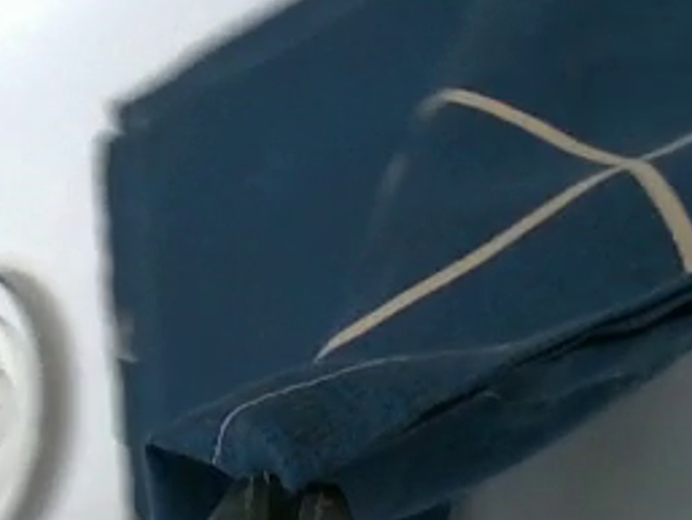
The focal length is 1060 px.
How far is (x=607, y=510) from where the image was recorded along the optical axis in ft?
1.169

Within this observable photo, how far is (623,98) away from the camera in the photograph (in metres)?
0.362

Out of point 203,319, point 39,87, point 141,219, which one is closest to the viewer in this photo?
point 203,319

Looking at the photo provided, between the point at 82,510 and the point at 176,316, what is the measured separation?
12.2 cm

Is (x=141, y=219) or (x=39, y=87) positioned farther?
(x=39, y=87)

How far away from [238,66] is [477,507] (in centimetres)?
25.6

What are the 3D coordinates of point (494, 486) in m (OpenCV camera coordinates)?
(0.055, 0.084, 0.387)

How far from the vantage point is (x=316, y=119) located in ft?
1.590

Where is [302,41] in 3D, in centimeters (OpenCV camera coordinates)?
(-2.0, -10.0, 50.5)

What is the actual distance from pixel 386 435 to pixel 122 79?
0.470 m

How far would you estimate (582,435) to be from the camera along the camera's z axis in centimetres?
36.9

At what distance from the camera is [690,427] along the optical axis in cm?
34.6

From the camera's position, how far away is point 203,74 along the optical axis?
547 millimetres

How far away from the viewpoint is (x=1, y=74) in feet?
2.231

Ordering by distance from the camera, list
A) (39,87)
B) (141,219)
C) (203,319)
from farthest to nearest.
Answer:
(39,87) > (141,219) > (203,319)

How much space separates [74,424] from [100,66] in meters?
0.204

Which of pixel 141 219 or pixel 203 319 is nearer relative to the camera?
pixel 203 319

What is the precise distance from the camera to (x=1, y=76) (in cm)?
67.9

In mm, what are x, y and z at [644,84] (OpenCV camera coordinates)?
(99, -57, 361)

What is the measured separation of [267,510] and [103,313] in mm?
452

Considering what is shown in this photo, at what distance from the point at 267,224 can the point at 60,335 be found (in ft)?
0.547

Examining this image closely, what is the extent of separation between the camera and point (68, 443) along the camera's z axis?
560 mm

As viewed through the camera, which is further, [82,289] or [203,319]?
[82,289]
